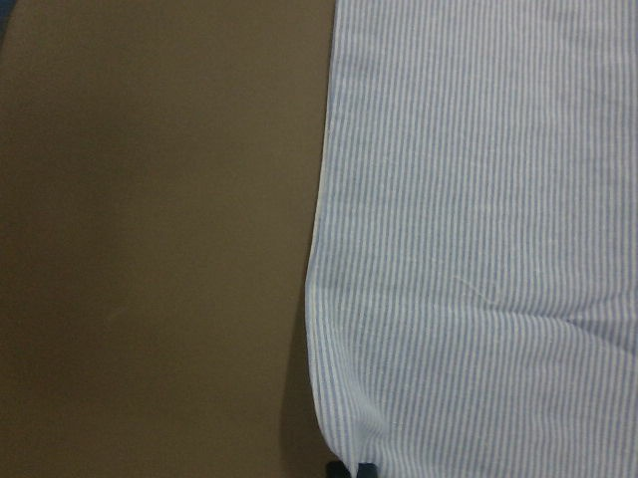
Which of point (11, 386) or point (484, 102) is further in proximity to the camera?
point (484, 102)

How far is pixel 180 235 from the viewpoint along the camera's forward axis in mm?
180

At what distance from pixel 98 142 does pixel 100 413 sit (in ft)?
0.34

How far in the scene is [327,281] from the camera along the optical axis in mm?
179

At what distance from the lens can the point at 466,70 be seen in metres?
0.20

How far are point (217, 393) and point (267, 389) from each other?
0.060ft

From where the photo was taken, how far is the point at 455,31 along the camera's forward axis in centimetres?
20.0

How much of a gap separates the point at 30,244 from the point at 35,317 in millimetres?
28

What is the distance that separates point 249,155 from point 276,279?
51 mm

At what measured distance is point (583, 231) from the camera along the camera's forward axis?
0.19 meters

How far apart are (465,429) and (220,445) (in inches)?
3.52

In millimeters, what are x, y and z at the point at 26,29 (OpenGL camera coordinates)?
(-122, 88, -191)

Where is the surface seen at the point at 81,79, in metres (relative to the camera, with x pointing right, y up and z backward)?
(-0.097, 0.066, -0.189)

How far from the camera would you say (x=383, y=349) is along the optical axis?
0.572 feet

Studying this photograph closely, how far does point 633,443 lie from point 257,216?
166 millimetres

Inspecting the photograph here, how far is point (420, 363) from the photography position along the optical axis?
0.571 feet

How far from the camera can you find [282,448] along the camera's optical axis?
16.8 centimetres

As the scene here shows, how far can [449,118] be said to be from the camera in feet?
0.63

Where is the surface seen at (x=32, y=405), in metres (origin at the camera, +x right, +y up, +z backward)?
(-0.103, -0.059, -0.166)

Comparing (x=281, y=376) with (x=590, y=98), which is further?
(x=590, y=98)
